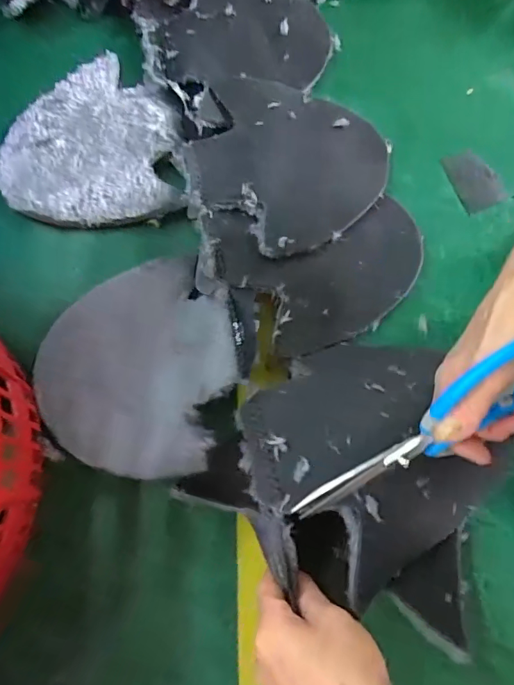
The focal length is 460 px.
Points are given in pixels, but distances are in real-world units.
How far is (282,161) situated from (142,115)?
0.163 m

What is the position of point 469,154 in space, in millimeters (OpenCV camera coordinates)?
(232, -206, 496)

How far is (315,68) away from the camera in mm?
515

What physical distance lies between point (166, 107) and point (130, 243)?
155mm

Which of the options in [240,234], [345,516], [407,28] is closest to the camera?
[345,516]

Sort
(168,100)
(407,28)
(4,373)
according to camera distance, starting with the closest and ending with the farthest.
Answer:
(4,373)
(168,100)
(407,28)

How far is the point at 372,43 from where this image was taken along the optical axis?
535 mm

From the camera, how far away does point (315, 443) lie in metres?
0.337

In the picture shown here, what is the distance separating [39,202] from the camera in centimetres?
47.5

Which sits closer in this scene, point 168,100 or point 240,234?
point 240,234

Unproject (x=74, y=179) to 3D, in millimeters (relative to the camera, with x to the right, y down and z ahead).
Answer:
(-193, -173, 478)

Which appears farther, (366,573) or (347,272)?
(347,272)

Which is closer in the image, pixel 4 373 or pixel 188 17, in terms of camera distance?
pixel 4 373

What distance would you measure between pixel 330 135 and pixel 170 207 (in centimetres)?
19.0

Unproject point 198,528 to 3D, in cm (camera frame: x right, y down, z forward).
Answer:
(-5.0, 16.0, 40.0)

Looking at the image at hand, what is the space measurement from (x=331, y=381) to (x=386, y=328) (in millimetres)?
110

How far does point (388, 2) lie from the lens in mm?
551

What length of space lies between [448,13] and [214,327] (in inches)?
19.64

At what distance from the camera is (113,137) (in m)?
0.485

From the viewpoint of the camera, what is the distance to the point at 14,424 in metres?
0.357

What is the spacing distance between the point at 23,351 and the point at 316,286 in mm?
304

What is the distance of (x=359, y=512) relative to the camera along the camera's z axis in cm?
32.1

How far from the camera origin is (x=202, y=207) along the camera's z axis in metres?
0.446
